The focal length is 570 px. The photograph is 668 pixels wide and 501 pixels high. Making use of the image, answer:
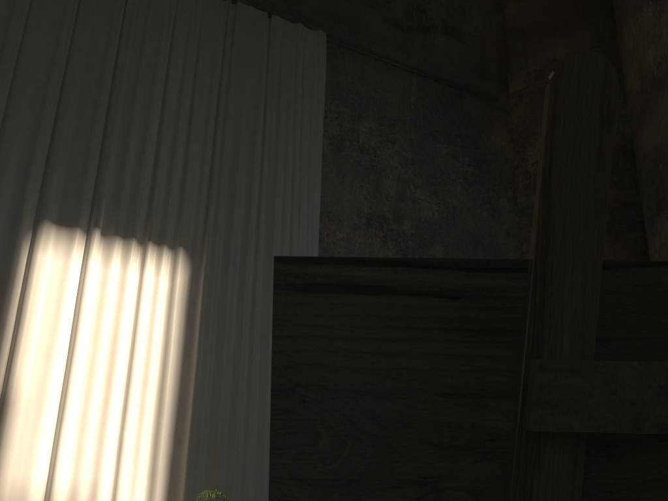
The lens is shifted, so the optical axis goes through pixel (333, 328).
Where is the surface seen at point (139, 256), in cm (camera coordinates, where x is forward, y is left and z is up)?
(723, 245, 91)

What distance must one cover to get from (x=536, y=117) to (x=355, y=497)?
1167cm

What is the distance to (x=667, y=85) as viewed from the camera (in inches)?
307

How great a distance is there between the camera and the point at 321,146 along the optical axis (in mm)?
8787

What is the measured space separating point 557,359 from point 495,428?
0.06 m

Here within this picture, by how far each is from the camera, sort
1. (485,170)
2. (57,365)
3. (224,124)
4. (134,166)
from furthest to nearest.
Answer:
(485,170)
(224,124)
(134,166)
(57,365)

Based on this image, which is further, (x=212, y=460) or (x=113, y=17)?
(x=113, y=17)

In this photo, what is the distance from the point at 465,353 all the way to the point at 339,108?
960 cm

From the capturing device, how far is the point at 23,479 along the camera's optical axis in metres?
6.04

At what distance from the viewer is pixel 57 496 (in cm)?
608

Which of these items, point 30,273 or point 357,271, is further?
point 30,273

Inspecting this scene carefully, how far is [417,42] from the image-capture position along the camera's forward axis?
1046 cm

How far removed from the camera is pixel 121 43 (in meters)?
7.77

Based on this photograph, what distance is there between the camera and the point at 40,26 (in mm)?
7373

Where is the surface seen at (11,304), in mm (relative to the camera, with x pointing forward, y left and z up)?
(6443, 3626, 266)

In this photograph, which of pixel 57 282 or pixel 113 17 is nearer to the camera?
pixel 57 282

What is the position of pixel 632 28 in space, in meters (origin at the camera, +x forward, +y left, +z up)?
(8.81, -4.59, 4.61)

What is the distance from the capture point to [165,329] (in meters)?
7.09

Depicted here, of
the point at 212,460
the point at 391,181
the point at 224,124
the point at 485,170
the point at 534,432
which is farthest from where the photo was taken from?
the point at 485,170

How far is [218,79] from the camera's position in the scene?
8312mm

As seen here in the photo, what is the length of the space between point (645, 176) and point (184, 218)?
6669mm

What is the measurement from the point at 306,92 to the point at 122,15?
2.76 meters

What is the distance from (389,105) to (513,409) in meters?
10.2
